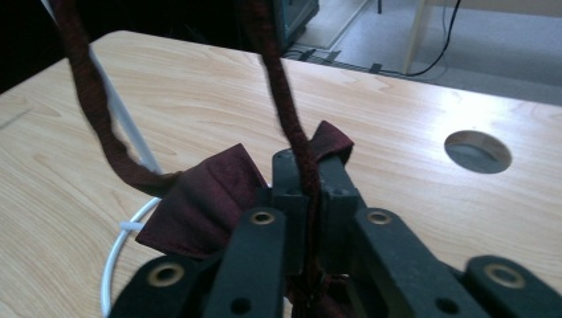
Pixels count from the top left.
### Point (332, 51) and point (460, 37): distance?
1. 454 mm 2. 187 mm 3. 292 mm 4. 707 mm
4.

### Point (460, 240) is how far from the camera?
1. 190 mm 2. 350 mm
1.

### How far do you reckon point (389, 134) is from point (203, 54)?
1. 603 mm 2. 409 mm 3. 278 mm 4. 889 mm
3.

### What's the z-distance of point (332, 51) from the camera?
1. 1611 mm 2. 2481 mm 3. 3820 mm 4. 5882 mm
1.

